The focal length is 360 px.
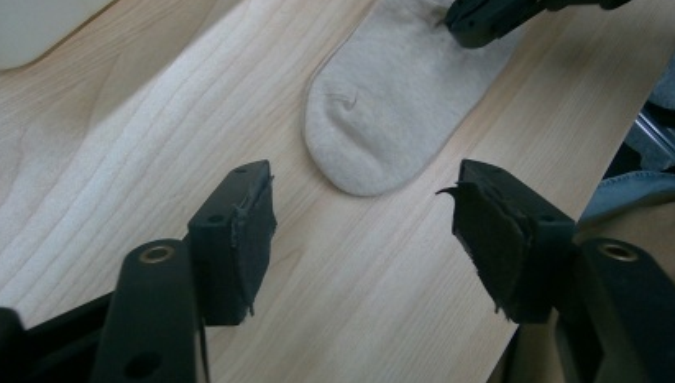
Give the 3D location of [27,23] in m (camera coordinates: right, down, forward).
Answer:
(-0.141, -0.076, 0.163)

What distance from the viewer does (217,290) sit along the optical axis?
3.07 inches

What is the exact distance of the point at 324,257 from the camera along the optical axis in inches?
7.29

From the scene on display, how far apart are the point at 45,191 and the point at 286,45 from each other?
13.8 cm

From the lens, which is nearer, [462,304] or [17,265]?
[17,265]

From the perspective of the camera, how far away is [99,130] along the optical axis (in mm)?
171

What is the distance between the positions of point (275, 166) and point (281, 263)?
0.164ft

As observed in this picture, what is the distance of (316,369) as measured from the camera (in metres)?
0.175

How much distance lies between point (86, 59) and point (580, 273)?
21.7 centimetres

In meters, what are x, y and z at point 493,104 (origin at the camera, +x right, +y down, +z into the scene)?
(0.099, -0.055, 0.226)

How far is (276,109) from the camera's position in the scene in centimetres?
19.3

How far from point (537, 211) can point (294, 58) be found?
0.531 ft

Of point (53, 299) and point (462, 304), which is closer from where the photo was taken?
point (53, 299)

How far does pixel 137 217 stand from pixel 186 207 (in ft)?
0.073

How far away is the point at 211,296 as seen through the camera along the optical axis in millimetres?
78

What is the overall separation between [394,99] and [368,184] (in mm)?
55

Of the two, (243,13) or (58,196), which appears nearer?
(58,196)

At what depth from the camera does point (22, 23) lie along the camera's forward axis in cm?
16.3

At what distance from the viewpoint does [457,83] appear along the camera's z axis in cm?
22.2

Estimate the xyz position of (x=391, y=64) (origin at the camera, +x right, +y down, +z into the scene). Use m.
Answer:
(0.033, -0.076, 0.214)

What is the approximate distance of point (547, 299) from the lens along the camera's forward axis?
77 mm
